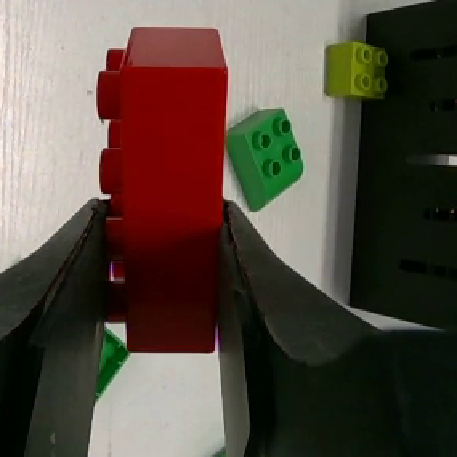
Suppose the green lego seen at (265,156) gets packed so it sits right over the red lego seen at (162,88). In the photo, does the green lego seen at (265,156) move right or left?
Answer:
left
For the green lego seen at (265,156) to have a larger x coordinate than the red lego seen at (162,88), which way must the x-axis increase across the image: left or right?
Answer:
right
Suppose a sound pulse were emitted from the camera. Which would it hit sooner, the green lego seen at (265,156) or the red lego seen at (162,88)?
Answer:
the red lego
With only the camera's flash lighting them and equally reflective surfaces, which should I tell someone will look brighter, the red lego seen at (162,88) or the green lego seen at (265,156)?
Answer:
the red lego
